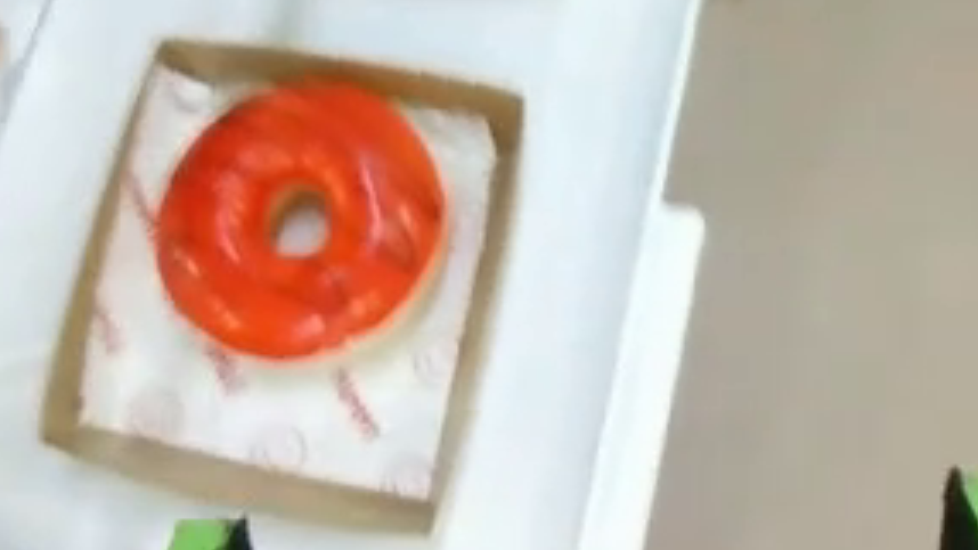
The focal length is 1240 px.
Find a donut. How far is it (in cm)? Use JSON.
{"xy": [333, 152], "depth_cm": 37.9}
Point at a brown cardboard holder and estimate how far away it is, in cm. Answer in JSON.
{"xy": [217, 479], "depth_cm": 37.5}
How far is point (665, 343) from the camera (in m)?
0.366
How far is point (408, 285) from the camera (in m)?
0.372
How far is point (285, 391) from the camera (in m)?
0.396
